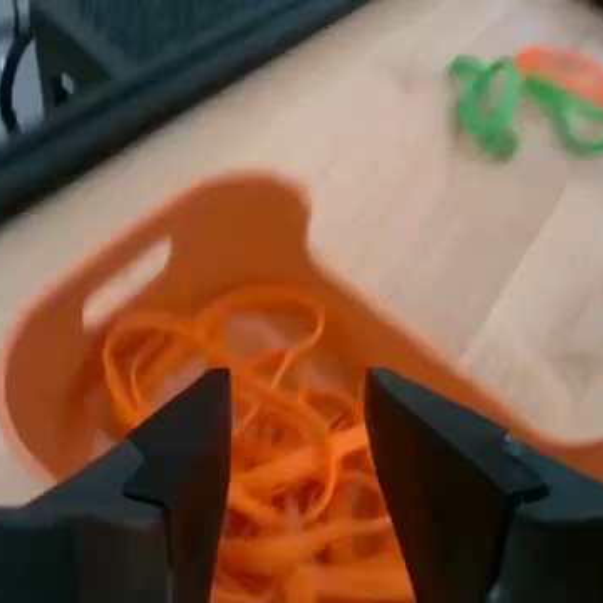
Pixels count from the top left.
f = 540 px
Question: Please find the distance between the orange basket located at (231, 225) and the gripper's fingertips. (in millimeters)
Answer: 70

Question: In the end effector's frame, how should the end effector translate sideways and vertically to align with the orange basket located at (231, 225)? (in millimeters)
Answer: left by 15, up by 23

